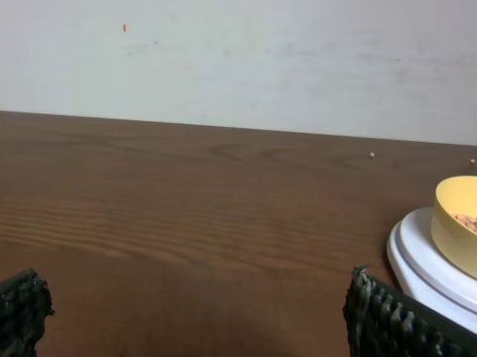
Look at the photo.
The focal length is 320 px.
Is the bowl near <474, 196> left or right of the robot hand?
right

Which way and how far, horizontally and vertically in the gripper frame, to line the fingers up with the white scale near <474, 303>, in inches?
right: 8.6, down: 5.0

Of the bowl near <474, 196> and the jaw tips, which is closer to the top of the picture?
The bowl near <474, 196>.

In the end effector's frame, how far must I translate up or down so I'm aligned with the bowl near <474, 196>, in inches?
down: 3.2

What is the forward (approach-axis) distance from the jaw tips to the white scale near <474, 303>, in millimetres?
113

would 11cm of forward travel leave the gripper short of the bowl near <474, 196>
Yes.

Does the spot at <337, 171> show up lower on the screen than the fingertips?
No.

